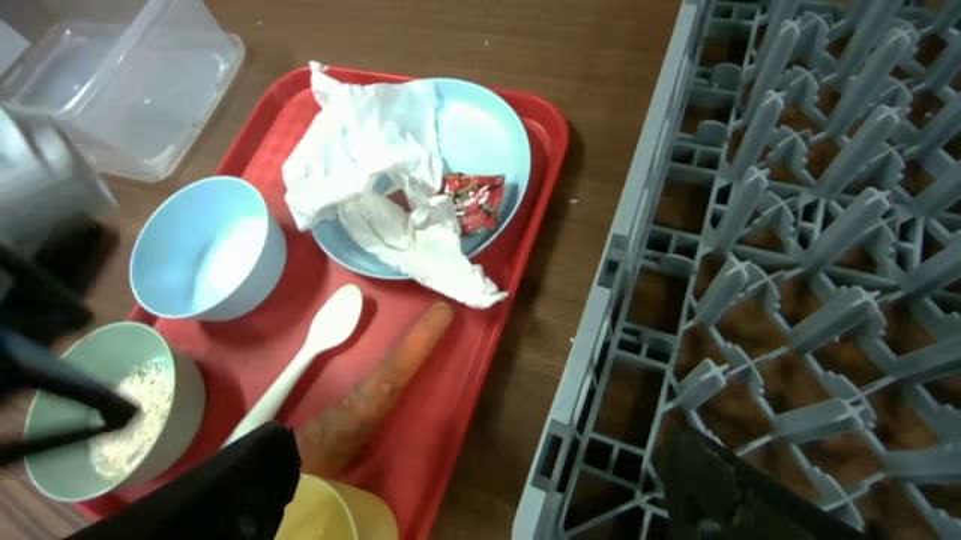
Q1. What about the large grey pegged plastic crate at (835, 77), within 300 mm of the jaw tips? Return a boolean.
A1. False

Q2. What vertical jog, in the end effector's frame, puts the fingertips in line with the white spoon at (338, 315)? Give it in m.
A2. The TCP, moving up or down in the tool frame to center on the white spoon at (338, 315), needs to go 0.107 m down.

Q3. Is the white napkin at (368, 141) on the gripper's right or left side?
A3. left

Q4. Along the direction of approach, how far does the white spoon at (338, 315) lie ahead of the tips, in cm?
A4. 23.5 cm from the fingertips.

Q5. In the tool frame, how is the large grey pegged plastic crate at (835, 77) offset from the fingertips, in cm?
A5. Move the gripper 25.2 cm right, 5.3 cm up and 29.7 cm forward.

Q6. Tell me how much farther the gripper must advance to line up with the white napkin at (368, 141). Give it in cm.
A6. Approximately 32.0 cm.

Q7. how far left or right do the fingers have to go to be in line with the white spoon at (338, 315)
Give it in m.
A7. 0.101 m left.

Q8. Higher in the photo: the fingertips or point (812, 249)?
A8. In the photo, point (812, 249) appears higher than the fingertips.

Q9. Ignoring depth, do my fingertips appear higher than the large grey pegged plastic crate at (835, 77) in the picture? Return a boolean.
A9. False.

